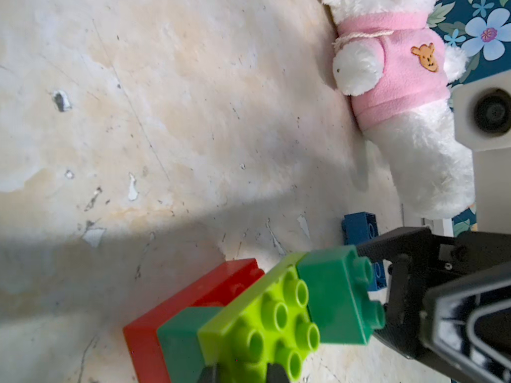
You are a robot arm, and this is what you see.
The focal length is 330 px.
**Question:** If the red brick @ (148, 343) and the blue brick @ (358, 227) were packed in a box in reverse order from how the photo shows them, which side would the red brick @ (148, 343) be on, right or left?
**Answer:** right

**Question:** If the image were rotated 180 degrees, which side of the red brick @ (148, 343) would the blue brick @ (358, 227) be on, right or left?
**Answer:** left

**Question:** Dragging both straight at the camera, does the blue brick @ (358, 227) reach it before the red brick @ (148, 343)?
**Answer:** no

